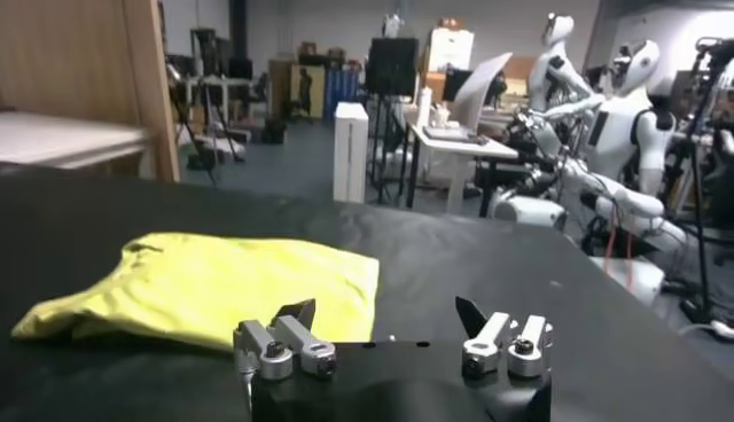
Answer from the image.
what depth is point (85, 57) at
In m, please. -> 1.48 m
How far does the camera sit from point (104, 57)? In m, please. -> 1.48 m
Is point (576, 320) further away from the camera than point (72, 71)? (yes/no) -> no
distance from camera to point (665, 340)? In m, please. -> 0.42 m
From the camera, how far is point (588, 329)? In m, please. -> 0.44 m
